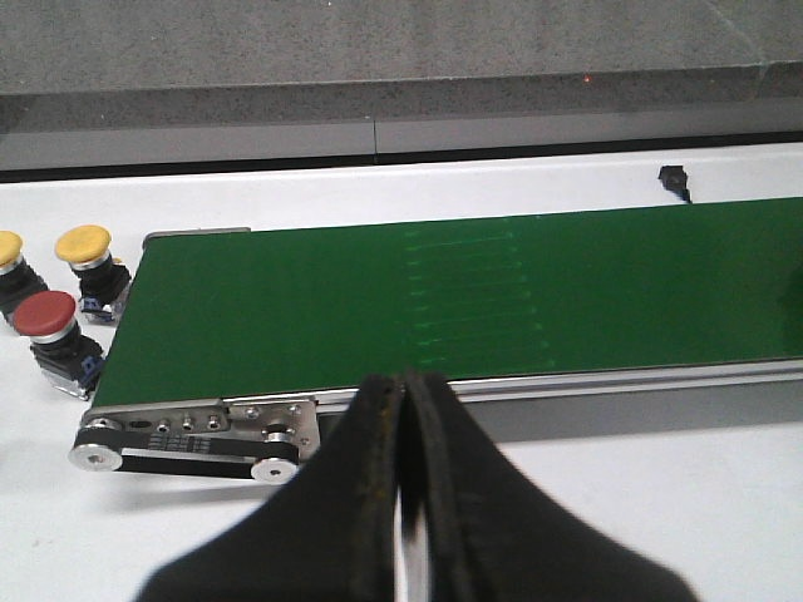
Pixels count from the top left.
### The yellow button located at x=84, y=243: how wide in mm?
From the image, the width of the yellow button located at x=84, y=243 is estimated at 36 millimetres.

### Where along the depth axis is the red button located at x=45, y=312, counting from the camera in mm?
From the lens, the red button located at x=45, y=312 is about 400 millimetres away.

### Tell me how far it is between the red button located at x=45, y=312 and the yellow button located at x=84, y=243. (in mm)
The direct distance between the red button located at x=45, y=312 and the yellow button located at x=84, y=243 works out to 69 millimetres.

